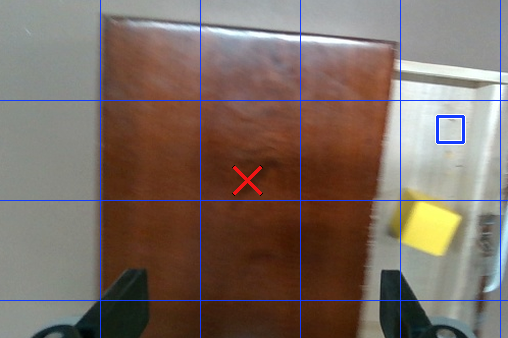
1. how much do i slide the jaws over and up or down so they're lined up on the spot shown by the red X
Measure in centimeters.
left: 2.8, then up: 0.3
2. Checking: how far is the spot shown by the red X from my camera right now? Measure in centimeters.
35.8
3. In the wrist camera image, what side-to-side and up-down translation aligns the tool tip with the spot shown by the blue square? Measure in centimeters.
right: 19.0, then up: 4.2
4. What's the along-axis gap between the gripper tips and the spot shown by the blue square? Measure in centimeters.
28.3
